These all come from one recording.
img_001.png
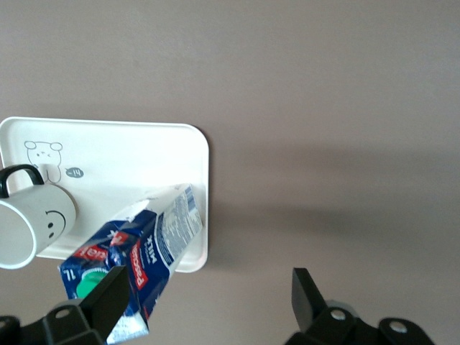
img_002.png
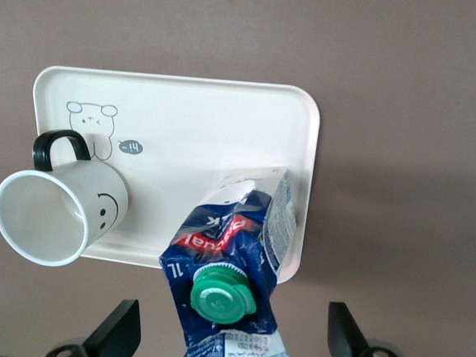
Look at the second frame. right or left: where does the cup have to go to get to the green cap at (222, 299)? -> right
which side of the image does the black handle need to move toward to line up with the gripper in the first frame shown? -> right
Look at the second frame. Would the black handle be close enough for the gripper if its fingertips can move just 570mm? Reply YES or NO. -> YES
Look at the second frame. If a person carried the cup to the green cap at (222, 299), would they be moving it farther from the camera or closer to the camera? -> closer
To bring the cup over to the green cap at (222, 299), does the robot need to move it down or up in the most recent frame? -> down
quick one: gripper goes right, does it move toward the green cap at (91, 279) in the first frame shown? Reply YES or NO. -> NO
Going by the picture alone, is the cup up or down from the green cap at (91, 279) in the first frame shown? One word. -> up
